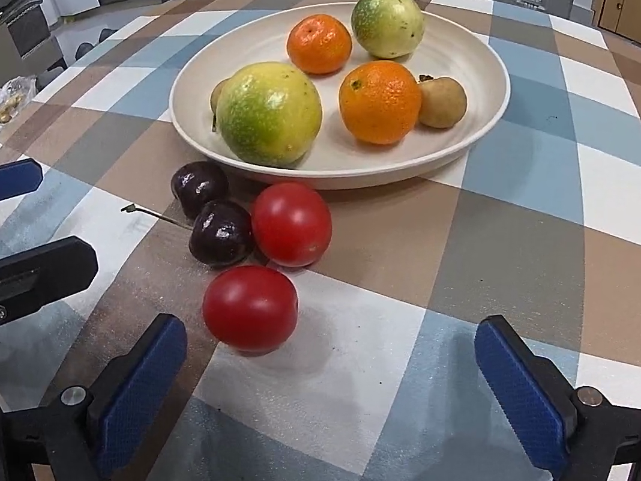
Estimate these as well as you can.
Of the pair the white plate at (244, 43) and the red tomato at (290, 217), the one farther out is the white plate.
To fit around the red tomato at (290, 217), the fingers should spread 29 mm.
